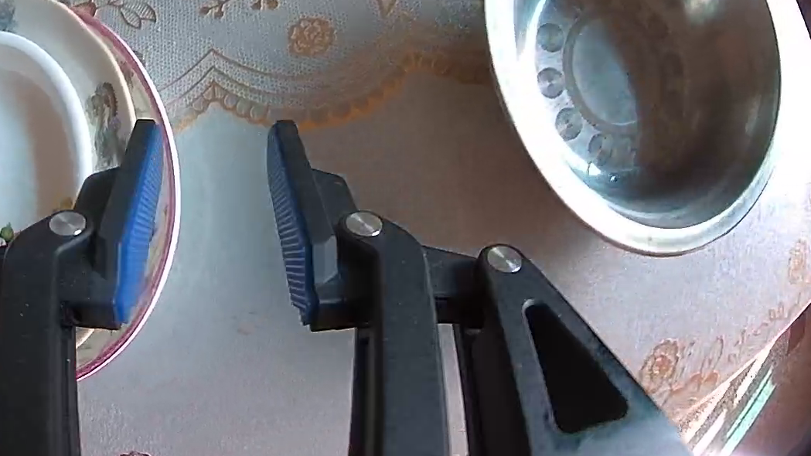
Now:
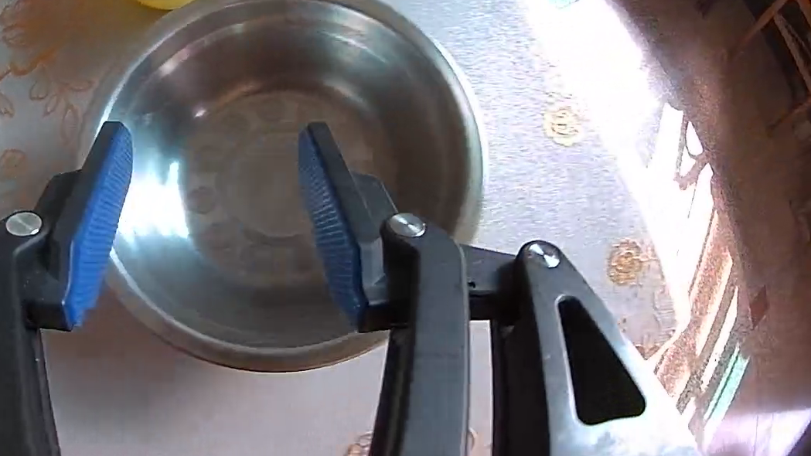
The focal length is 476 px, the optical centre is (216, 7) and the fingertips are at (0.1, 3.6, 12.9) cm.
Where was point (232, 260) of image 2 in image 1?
[582, 147]
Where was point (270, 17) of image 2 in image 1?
out of view
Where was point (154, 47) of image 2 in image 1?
out of view
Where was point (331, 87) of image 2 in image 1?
out of view
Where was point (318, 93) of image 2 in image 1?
out of view
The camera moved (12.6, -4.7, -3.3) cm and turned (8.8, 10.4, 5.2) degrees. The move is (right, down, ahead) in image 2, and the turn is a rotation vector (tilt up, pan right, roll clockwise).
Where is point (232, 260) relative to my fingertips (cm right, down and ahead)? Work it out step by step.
In image 1: (582, 147)
Lens distortion: too large to triangulate
Estimated depth: about 20.1 cm
Right of the camera: about 0.8 cm
Down from the camera: about 11.9 cm
Offset = (right, down, depth) - fingertips = (0.8, 11.9, 20.1) - (0.1, 3.6, 12.9) = (0.7, 8.3, 7.2) cm
Between the fingers? no
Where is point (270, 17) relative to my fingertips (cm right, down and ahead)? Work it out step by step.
In image 1: out of view, so can't triangulate
Estimated depth: about 22.9 cm
Right of the camera = (x - centre x) * depth / focal length = (270 - 216) * 22.9 / 476 = 2.6 cm
Down from the camera = (y - centre y) * depth / focal length = (17 - 7) * 22.9 / 476 = 0.5 cm
Offset = (right, down, depth) - fingertips = (2.6, 0.5, 22.9) - (0.1, 3.6, 12.9) = (2.5, -3.1, 10.0) cm
Between the fingers? no
